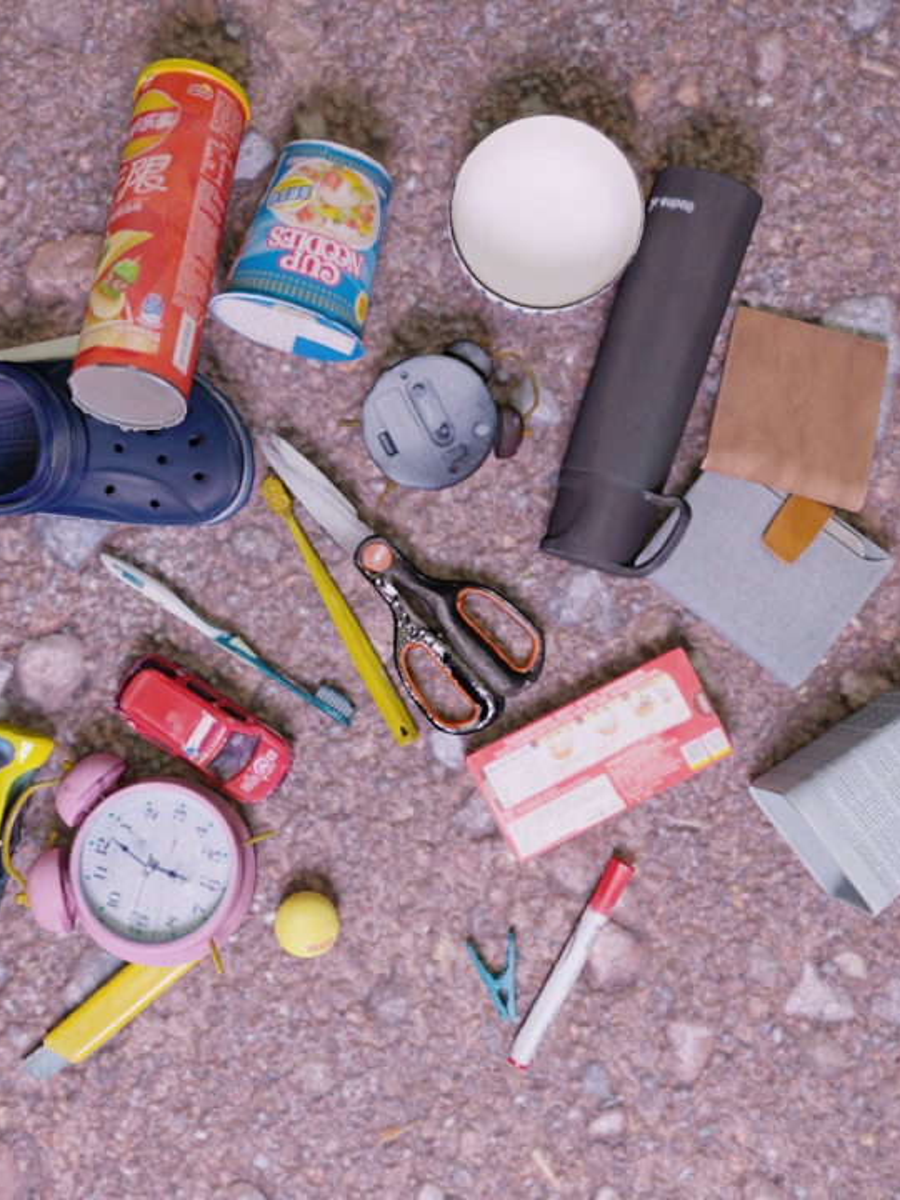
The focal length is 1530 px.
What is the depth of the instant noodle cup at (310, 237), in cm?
92.7
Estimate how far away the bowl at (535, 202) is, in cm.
93.4
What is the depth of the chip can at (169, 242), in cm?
89.9
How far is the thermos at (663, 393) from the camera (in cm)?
92.8
